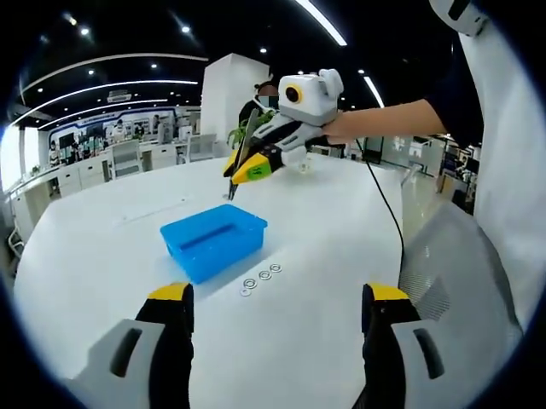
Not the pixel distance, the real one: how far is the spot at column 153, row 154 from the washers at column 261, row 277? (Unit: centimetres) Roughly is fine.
262 cm.
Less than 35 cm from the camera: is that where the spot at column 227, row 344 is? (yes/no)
Yes.
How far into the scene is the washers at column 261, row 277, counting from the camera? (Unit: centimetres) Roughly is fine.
27 cm.
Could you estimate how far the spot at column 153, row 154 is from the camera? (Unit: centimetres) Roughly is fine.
205 cm.
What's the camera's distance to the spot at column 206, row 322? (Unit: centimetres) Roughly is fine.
18 cm.
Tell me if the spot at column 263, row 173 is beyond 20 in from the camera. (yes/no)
No.
